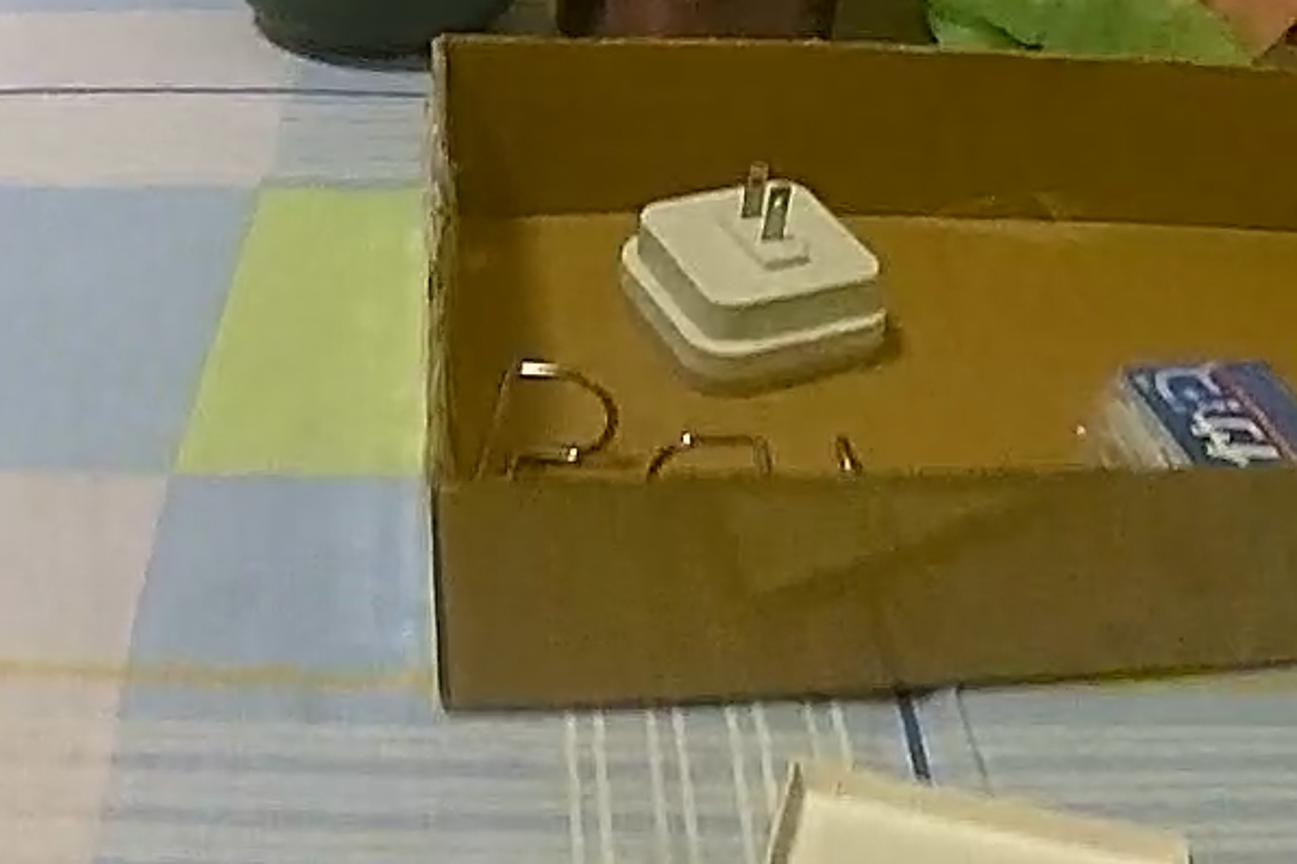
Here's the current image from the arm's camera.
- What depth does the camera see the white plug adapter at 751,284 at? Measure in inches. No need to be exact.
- 17 inches
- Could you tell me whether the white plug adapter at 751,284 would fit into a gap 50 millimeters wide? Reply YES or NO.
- NO
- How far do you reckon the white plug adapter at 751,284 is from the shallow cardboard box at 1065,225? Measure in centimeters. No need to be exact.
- 15 centimeters
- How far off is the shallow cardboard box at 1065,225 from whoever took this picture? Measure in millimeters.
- 533 millimeters
